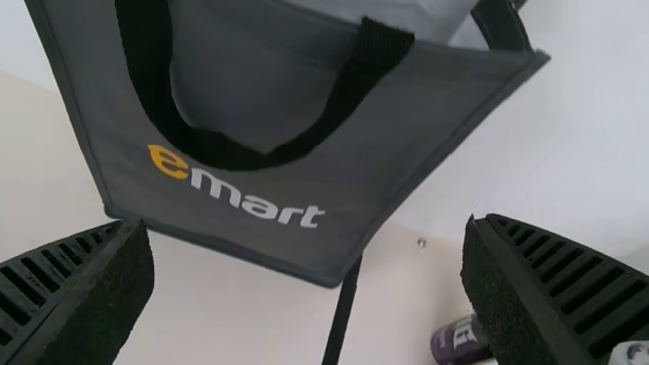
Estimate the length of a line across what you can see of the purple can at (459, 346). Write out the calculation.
Actual size ≈ 4.7 cm
Opposite edges: (451, 324), (466, 364)
Size in the image = √((466 - 451)² + (364 - 324)²) = 43 px
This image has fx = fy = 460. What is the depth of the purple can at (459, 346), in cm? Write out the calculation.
Depth = focal length × actual size / size in the image = 460 × 4.7 / 43 = 50.3 cm
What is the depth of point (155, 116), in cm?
29.0
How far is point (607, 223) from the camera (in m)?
0.545
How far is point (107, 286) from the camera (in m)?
0.091
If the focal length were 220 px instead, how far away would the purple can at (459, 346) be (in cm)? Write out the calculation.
Depth = focal length × actual size / size in the image = 220 × 4.7 / 43 = 24.0 cm
